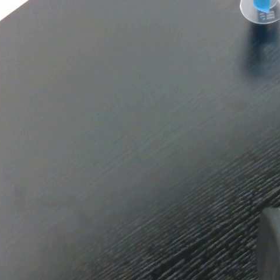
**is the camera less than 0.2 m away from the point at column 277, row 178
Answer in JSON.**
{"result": false}

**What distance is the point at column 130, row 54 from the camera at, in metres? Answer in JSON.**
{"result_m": 0.435}

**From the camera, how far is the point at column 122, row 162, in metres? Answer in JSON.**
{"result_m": 0.392}

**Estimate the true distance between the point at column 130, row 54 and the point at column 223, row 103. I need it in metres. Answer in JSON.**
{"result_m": 0.134}

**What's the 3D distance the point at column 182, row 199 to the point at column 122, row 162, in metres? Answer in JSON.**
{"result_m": 0.080}

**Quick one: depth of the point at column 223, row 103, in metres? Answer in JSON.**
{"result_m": 0.375}

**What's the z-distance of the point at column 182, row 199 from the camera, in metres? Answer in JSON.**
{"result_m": 0.356}

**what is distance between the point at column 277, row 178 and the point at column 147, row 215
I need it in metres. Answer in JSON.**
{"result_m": 0.133}

